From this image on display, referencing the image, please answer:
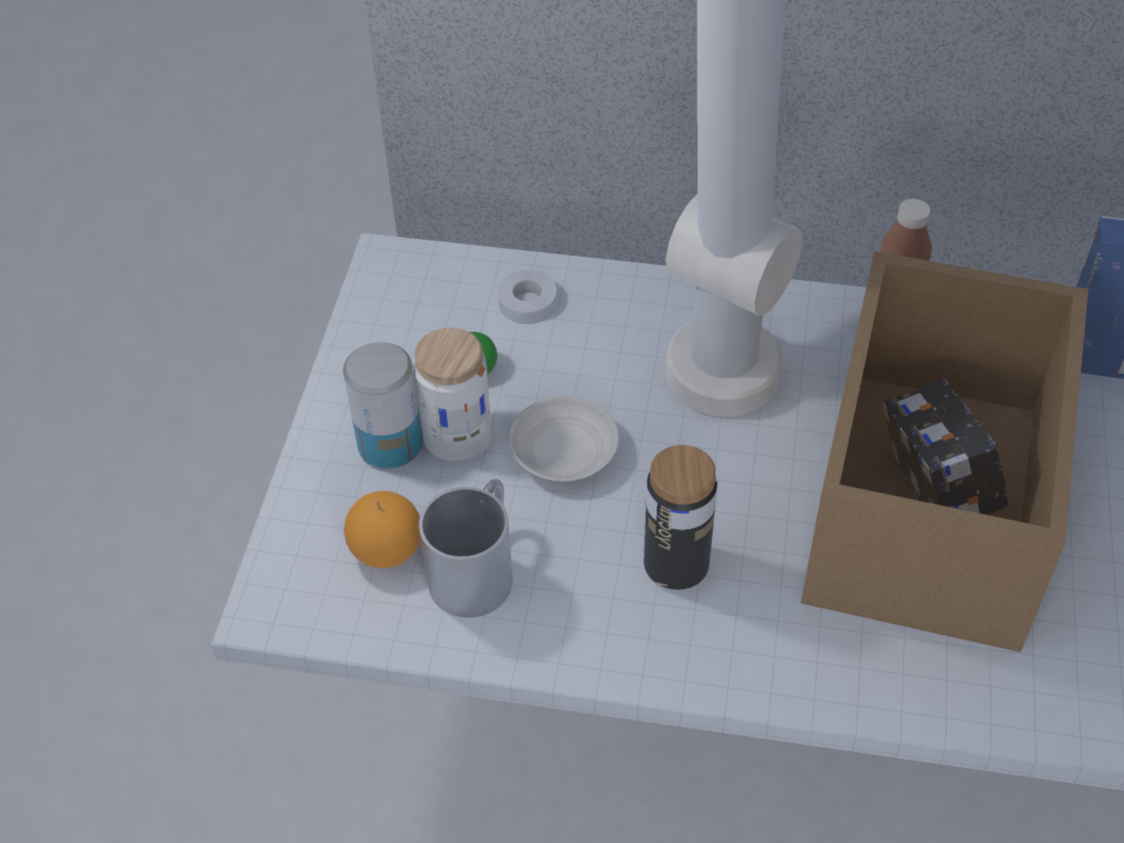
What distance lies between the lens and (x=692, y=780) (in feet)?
6.560

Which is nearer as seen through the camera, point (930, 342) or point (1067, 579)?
point (1067, 579)

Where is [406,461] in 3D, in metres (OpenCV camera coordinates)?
(-0.154, 0.040, 1.520)

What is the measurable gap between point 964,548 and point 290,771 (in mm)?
1070

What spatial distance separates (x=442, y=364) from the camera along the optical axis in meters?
1.436

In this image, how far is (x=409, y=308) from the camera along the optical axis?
1.664 m

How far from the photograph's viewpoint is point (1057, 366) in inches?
56.45

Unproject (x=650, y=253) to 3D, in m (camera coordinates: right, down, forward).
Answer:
(0.110, -0.209, 1.899)

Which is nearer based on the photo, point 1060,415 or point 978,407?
point 1060,415

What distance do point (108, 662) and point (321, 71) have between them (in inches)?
51.99

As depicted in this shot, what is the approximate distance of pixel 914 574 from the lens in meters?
1.334

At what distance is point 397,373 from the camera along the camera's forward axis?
4.731 feet

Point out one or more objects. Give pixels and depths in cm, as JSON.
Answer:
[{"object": "bowl", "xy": [563, 438], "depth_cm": 153.9}, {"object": "box", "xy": [946, 450], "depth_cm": 139.1}]

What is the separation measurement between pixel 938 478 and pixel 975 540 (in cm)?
11.5

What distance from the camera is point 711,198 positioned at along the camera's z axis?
1.360 m

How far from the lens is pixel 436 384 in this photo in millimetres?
1441

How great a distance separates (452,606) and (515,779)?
675 mm

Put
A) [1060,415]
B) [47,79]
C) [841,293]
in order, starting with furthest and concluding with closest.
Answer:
[47,79] > [841,293] > [1060,415]
